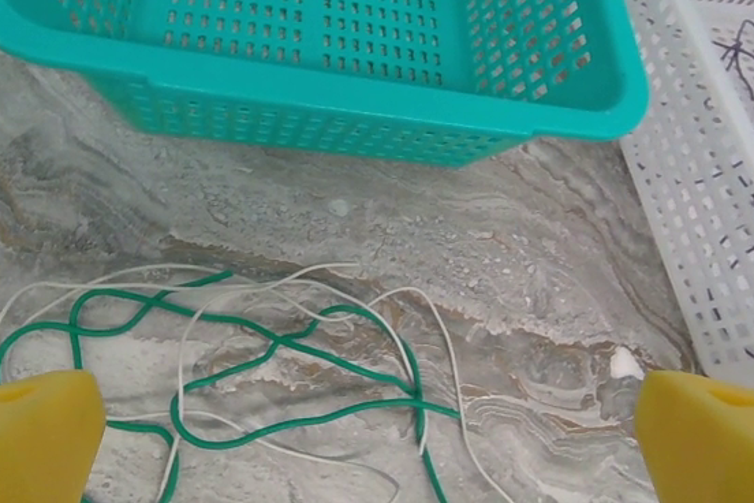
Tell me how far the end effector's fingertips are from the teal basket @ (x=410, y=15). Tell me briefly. My estimate: 30.4 cm.
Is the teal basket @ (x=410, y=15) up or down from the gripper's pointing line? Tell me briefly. Move the gripper up.
